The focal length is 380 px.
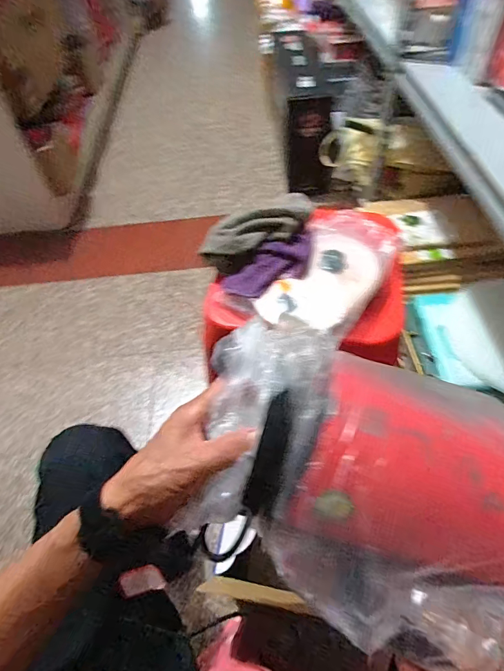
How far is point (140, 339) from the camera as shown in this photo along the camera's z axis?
1.19 meters

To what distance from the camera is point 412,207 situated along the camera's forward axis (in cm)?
121.2

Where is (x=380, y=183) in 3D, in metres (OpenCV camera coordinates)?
(0.424, -0.500, 1.268)

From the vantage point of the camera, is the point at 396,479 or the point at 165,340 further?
the point at 165,340

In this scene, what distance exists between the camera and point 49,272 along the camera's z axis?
1.66m

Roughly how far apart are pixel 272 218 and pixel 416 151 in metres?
0.80

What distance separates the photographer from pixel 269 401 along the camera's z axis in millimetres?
294

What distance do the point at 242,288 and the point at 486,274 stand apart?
2.508ft

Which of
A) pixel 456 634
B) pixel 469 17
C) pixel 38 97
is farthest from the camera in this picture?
pixel 38 97

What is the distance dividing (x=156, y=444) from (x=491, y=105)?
0.92m

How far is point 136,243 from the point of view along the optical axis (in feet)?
4.82

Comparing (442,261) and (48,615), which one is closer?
(48,615)

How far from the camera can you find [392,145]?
1.16 metres

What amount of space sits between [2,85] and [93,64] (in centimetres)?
81.1

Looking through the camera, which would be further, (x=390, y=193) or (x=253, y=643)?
(x=390, y=193)

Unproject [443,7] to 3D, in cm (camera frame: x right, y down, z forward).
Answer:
(45.6, -78.1, 91.6)

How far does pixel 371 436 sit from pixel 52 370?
43.04 inches

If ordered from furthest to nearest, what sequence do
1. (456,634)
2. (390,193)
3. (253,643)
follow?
1. (390,193)
2. (253,643)
3. (456,634)

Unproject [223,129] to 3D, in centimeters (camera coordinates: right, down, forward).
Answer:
(-15.1, -111.2, 207.7)

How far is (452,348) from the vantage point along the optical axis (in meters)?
0.97

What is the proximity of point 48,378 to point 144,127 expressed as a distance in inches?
58.88

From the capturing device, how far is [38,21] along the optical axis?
4.923 ft

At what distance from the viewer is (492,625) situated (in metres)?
0.28
